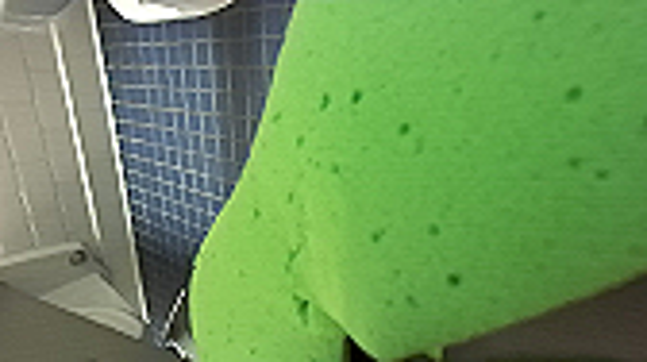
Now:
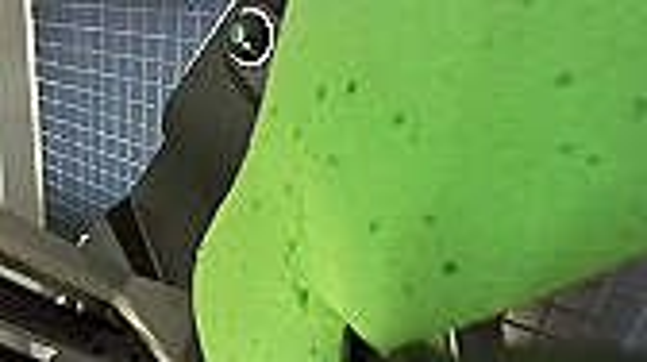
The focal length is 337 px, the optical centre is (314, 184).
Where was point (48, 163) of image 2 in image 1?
[133, 198]
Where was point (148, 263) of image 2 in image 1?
hidden
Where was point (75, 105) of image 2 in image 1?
[151, 142]
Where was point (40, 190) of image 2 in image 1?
[129, 223]
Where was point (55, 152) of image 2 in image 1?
[138, 187]
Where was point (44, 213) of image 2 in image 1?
[134, 243]
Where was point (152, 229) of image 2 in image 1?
hidden
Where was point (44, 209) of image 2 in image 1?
[134, 240]
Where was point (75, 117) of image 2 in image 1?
[152, 153]
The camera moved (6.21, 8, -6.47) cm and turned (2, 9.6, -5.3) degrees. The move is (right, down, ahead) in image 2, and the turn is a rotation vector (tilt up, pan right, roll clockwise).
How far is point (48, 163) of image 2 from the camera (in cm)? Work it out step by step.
Same point in image 1: (133, 198)
Lens distortion: small
Without the rotation = (133, 198) rotated by (-2, -9.6, 5.3) degrees = (51, 191)
Disparity in y = 191 - 163 = 28 px
Pixels from centre = 191 - 184 = 7 px
Depth = (focal length · move down - pixels from centre · move ahead) / disparity = (337 · 8 - 7 · (-6.47)) / 28 = (2696 - (-45.29)) / 28 = 2741.29 / 28 = 97.9 cm
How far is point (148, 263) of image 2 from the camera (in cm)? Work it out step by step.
Same point in image 1: hidden, so can't triangulate
Depth ≈ 48.9 cm
